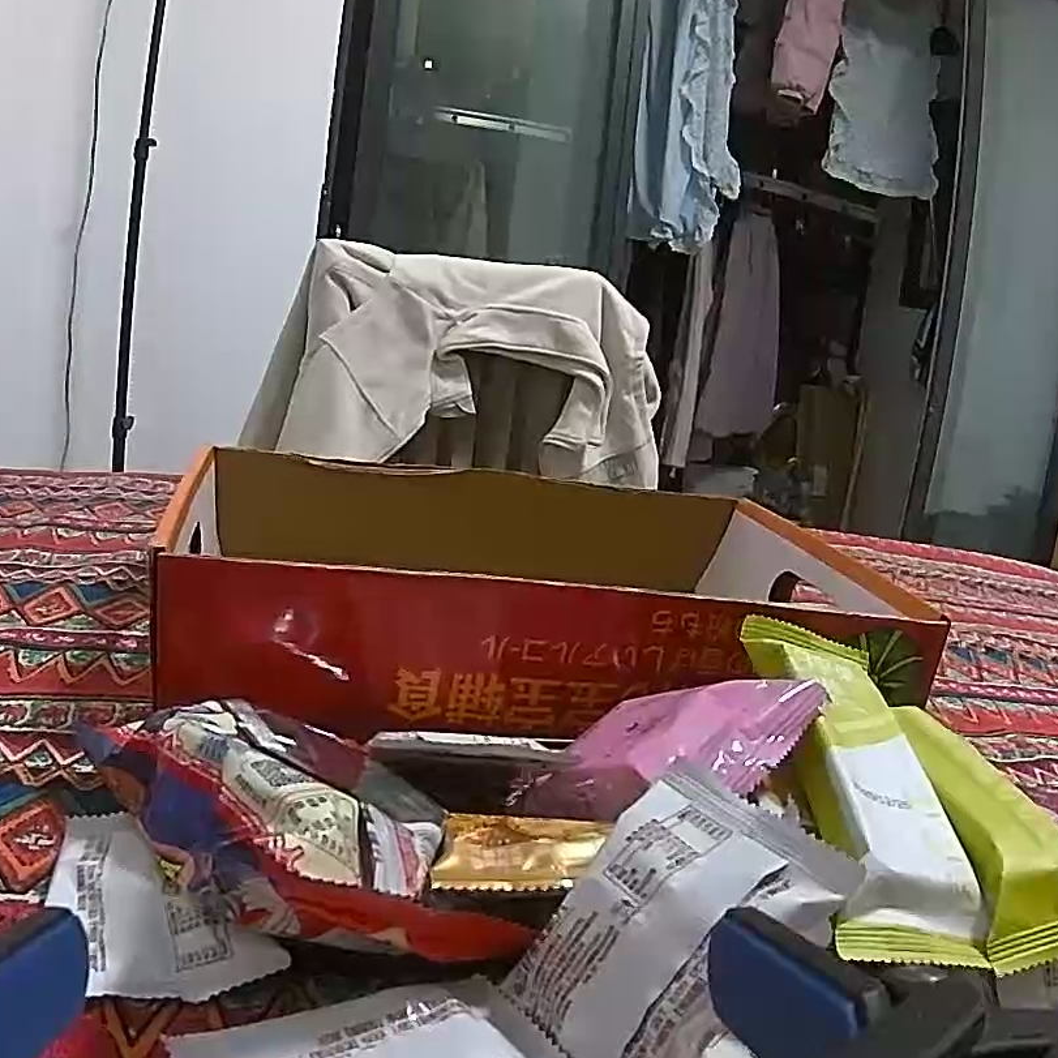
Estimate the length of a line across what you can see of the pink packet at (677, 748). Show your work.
Physical size ≈ 8.2 cm
Edge pixels: (548, 771), (806, 726)
Size in the image = sqrt((806 - 548)^2 + (771 - 726)^2) = 262 px
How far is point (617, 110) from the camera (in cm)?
193.1
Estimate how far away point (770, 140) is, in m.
2.733
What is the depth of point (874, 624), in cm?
36.2
